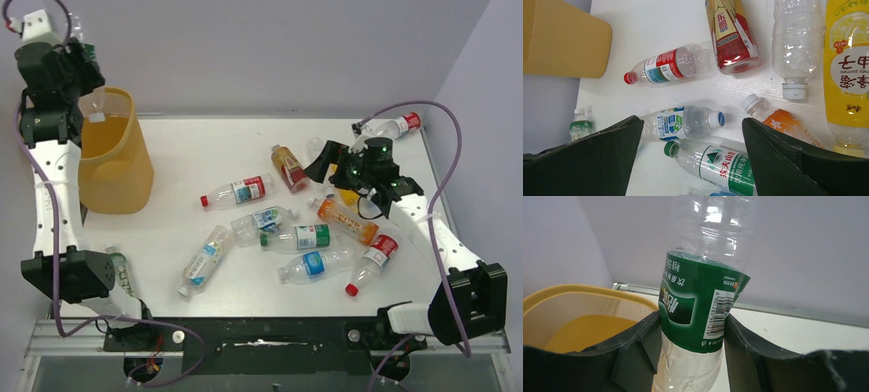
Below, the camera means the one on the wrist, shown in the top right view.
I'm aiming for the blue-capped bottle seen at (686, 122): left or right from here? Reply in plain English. The lateral correction needed for the blue-capped bottle seen at (686, 122) is to the left.
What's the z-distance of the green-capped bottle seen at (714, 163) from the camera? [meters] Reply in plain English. Along the camera's viewing axis, the green-capped bottle seen at (714, 163) is 0.283 metres out.
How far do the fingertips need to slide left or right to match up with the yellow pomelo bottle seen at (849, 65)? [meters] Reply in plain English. The side-to-side move that centers the gripper on the yellow pomelo bottle seen at (849, 65) is 0.177 metres to the right.
